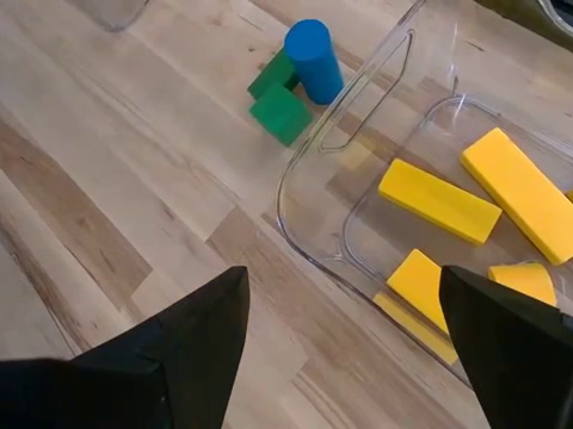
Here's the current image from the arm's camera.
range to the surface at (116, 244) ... 33.4 cm
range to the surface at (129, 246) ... 33.0 cm
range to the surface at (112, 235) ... 33.7 cm
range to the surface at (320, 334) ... 27.1 cm
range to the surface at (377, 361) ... 25.6 cm
